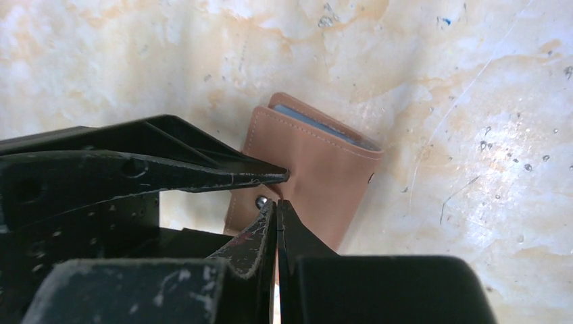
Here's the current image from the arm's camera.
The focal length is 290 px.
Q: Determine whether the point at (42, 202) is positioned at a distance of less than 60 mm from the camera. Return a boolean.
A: False
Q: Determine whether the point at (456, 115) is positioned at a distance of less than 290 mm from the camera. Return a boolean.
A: True
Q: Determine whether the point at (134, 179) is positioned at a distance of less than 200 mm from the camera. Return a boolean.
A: True
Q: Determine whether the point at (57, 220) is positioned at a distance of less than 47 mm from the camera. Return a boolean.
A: False
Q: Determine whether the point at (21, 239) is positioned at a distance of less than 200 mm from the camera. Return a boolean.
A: True
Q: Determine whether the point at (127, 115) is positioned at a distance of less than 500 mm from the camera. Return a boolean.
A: True
